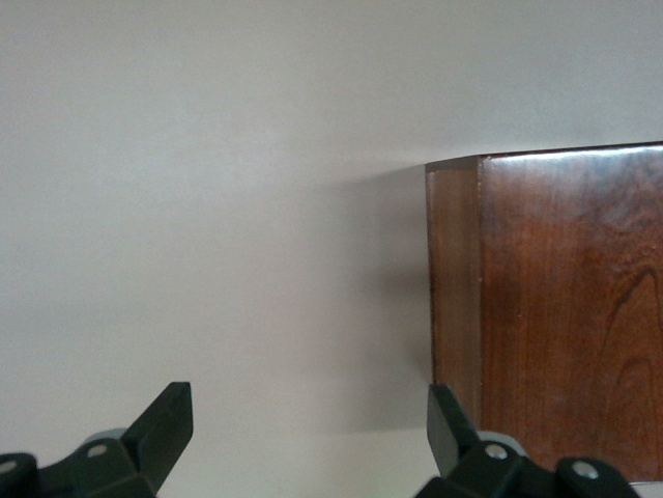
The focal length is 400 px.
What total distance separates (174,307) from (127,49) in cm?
36.0

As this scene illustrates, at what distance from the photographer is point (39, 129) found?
0.548m

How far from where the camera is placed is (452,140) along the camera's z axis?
0.556 meters

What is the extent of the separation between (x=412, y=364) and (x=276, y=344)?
0.690 feet

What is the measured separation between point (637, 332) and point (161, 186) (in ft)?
1.939

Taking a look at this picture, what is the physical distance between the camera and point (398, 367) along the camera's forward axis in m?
0.613

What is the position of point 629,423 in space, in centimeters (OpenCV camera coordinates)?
(29.7, 17.2, 40.2)

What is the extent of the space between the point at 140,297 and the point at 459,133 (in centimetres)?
51.6

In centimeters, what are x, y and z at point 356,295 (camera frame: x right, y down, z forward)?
(3.3, 6.1, 59.3)

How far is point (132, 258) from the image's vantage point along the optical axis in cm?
58.1

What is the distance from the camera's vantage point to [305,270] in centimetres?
58.6

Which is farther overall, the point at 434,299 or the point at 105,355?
the point at 105,355

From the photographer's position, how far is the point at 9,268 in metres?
0.581

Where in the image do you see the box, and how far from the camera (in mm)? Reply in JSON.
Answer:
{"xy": [570, 311], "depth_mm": 378}

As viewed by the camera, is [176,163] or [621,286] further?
[176,163]

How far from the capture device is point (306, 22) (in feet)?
1.732

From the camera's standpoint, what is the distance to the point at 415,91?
0.544 metres

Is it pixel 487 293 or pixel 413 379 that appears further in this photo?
pixel 413 379
